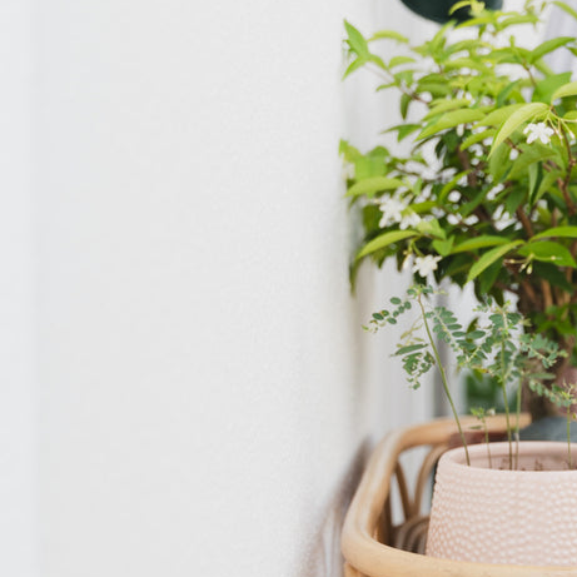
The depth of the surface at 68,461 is 64.2 centimetres.
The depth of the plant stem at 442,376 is 97.4 centimetres.
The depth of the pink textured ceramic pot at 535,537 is 92.4 centimetres.
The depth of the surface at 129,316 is 68.4 centimetres.
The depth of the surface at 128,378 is 68.4 centimetres.
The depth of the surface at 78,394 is 64.8 centimetres.
